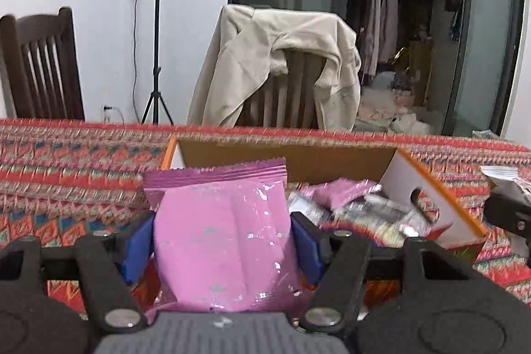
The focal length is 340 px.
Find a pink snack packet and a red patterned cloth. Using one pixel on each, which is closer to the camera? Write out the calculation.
Pink snack packet: pixel (221, 236), depth ≈ 12.9 cm
Red patterned cloth: pixel (20, 177), depth ≈ 44.7 cm
Comparison: 12.9 < 44.7
Closer: pink snack packet
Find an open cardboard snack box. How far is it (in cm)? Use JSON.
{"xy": [433, 194], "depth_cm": 35.8}
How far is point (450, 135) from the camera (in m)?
2.219
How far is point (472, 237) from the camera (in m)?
0.274
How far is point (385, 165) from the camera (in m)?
0.470
